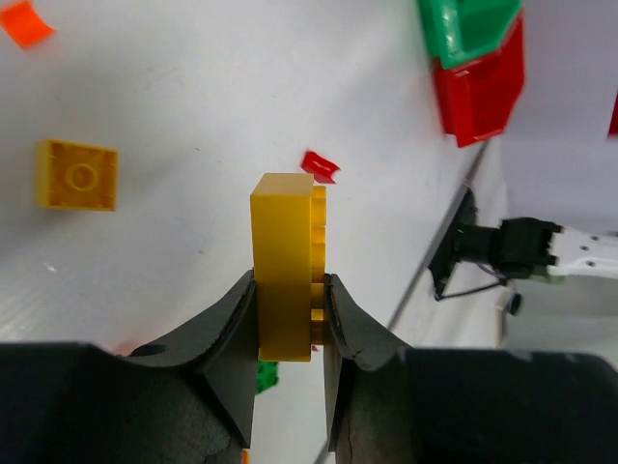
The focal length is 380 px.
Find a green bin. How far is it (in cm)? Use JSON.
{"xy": [484, 18], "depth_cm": 52.7}
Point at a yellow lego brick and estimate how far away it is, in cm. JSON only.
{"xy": [75, 173], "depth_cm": 18.2}
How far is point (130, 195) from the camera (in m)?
0.222
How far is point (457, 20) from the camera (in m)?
0.452
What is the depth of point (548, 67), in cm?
64.3
